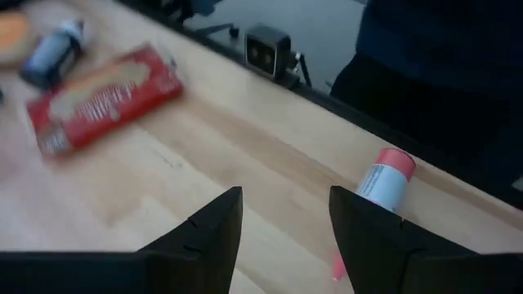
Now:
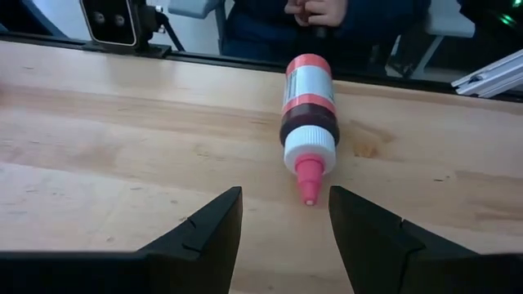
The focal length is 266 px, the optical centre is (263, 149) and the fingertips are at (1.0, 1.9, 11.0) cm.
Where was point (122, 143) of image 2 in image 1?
[244, 169]
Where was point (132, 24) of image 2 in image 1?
[275, 63]
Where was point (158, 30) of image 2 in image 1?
[293, 69]
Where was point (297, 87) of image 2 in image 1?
[374, 187]
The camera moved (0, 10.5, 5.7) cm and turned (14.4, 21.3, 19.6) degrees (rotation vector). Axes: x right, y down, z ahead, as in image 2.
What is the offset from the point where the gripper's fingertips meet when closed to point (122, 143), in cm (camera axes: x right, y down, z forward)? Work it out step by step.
Same point in image 1: (244, 169)
Lens distortion: small
Without the rotation = (244, 169) rotated by (-14.4, -21.3, -19.6) degrees = (156, 269)
Parallax in y = 269 − 143 = 126 px
Pixels from centre = 269 − 149 = 120 px
Depth = (focal length × move down − pixels from centre × move ahead) / parallax = (266 × 10.5 − 120 × 5.7) / 126 = (2793 − 684) / 126 = 2109 / 126 = 16.7 cm
Right of the camera = (x − centre x) × depth / focal length = (122 − 263) × 16.7 / 266 = -8.9 cm
Down from the camera = (y − centre y) × depth / focal length = (143 − 149) × 16.7 / 266 = -0.4 cm
From the fingertips = (right, down, depth) − fingertips = (-8.9, -0.4, 16.7) − (1.0, 1.9, 11.0) = (-9.9, -2.3, 5.7) cm
Between the fingers? no
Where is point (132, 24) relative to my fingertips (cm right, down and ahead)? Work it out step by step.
Same point in image 1: (275, 63)
Lens distortion: small
Without the rotation = (275, 63) rotated by (-14.4, -21.3, -19.6) degrees = (157, 147)
Parallax in y = 147 − 24 = 123 px
Pixels from centre = 147 − 149 = -2 px
Depth = (focal length × move down − pixels from centre × move ahead) / parallax = (266 × 10.5 − (-2) × 5.7) / 123 = (2793 − (-11.4)) / 123 = 2804.4 / 123 = 22.8 cm
Right of the camera ≈ -11.4 cm
Down from the camera ≈ -10.9 cm
From the fingertips = (right, down, depth) − fingertips = (-11.4, -10.9, 22.8) − (1.0, 1.9, 11.0) = (-12.4, -12.8, 11.8) cm
Between the fingers? no
